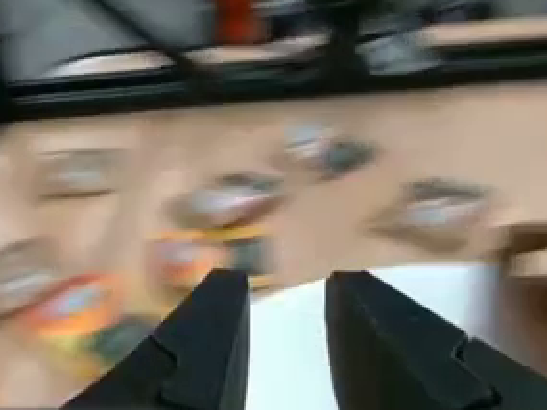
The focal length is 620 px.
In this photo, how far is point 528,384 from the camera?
66 mm

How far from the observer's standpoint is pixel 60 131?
60.4 cm

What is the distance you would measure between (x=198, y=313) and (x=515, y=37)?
664 millimetres

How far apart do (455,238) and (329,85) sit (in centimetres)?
25.9

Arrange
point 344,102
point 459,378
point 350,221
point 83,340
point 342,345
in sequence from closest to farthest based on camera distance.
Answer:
point 459,378, point 342,345, point 83,340, point 350,221, point 344,102

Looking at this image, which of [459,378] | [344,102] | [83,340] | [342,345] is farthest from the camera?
[344,102]

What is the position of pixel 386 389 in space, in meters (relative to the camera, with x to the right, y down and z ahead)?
(0.014, 0.022, 0.077)

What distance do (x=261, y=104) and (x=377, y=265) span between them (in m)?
0.271

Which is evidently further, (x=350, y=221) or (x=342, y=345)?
(x=350, y=221)

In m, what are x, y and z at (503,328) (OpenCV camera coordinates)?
(0.121, 0.065, 0.339)

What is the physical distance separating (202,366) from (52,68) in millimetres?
722

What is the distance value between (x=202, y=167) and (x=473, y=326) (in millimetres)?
258

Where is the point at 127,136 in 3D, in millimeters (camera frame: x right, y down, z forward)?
(-140, -65, 577)

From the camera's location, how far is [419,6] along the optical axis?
204.0 cm

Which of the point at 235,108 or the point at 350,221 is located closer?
the point at 350,221

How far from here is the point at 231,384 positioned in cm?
7.1

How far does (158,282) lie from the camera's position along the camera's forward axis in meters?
0.393

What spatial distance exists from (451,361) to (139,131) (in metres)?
0.545

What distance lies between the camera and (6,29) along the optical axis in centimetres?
59.3

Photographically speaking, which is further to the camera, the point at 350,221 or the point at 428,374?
the point at 350,221

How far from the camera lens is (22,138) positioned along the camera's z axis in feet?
1.966

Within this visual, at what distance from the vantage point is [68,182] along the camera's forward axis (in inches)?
19.80

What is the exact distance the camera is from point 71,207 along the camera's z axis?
0.478m
